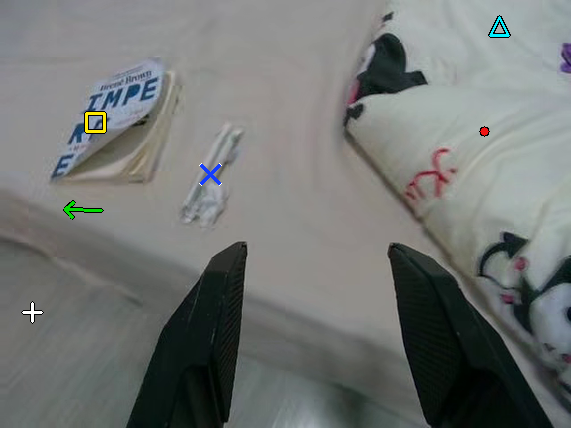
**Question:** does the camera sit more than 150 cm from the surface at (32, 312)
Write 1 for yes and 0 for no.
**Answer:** 0

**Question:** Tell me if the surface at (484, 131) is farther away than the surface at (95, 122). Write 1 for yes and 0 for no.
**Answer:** 0

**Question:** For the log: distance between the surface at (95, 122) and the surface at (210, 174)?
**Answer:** About 20.8 cm.

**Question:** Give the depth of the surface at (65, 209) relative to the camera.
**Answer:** About 47.2 cm.

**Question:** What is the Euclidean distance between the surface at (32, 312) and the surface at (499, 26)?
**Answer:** About 110.2 cm.

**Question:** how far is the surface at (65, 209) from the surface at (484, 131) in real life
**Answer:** About 49.3 cm.

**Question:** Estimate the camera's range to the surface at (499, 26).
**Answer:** About 46.7 cm.

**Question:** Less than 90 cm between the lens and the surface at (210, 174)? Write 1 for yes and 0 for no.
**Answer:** 1

